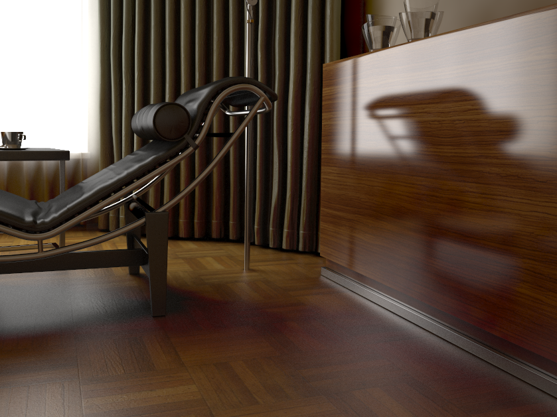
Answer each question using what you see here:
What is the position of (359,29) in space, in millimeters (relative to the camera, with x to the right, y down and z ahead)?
(421, -929, 2987)

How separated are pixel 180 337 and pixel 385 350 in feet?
1.92

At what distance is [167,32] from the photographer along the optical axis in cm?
318

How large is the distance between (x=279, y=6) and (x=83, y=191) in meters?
1.49

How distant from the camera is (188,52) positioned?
318 cm

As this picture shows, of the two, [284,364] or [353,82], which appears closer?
[284,364]

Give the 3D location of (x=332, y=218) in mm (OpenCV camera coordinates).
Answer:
(218, 39, 2404)

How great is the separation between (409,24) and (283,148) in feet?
3.71

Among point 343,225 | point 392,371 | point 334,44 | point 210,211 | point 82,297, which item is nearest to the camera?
point 392,371

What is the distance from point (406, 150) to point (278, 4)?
140cm

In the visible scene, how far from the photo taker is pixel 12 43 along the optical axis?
3.33 m

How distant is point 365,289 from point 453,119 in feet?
2.58

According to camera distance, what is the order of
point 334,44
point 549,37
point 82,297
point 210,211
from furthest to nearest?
point 210,211
point 334,44
point 82,297
point 549,37

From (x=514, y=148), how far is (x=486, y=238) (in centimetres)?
26

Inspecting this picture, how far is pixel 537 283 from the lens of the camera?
4.64ft

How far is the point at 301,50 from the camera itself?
2904 millimetres

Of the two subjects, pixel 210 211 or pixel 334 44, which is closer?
pixel 334 44

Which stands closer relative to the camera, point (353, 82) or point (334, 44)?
point (353, 82)

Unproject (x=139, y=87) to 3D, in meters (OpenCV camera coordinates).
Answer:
(-0.79, -0.69, 3.27)

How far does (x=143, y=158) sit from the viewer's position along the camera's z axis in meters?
2.00

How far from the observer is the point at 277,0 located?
2.93 meters

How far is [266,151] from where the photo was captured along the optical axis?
3079mm

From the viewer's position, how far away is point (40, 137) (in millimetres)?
3457
